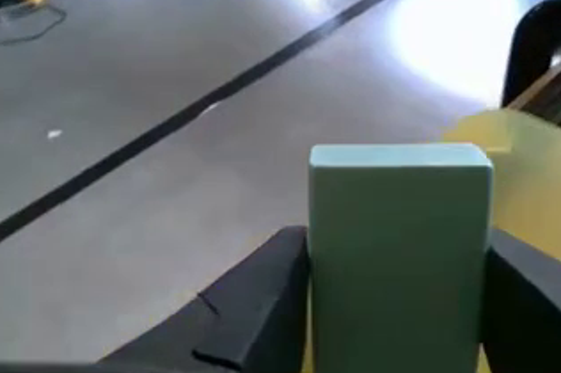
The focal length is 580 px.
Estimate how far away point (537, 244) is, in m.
0.262
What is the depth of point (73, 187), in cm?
163.9
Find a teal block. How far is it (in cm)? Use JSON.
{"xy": [396, 194], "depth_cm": 9.1}
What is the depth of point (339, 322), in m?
0.097
